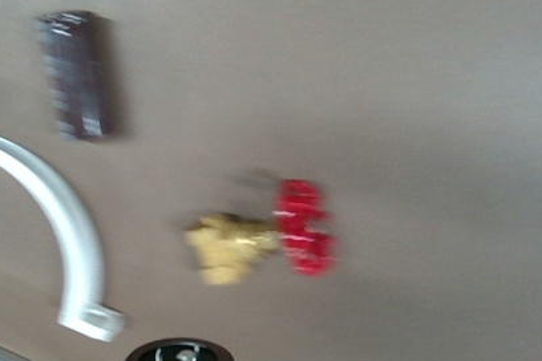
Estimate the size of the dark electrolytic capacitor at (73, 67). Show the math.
True size ≈ 6.2 cm
Edges: (66, 10), (82, 138)
Size in the image = √((82 - 66)² + (138 - 10)²) = 129 px
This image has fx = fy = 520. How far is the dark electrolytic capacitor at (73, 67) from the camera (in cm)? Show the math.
Distance = focal length × true size / size in the image = 520 × 6.2 / 129 = 25.0 cm
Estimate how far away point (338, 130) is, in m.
0.277
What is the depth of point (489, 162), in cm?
27.6
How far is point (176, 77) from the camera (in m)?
0.275
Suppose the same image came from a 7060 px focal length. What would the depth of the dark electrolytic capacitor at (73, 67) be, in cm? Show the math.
Distance = focal length × true size / size in the image = 7060 × 6.2 / 129 = 339.3 cm
